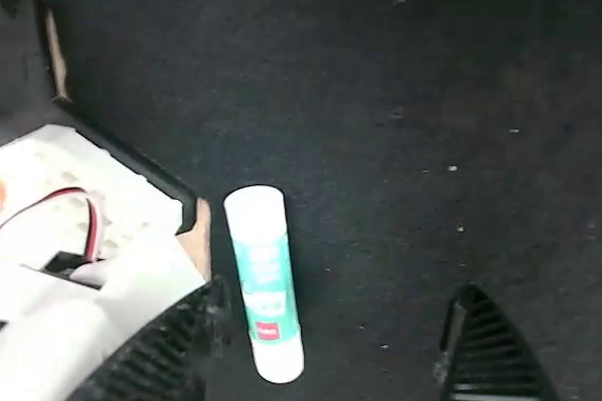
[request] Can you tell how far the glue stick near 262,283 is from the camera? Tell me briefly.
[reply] Measured from the camera, the glue stick near 262,283 is 17.6 cm away.
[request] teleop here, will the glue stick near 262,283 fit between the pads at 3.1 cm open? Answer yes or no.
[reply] yes
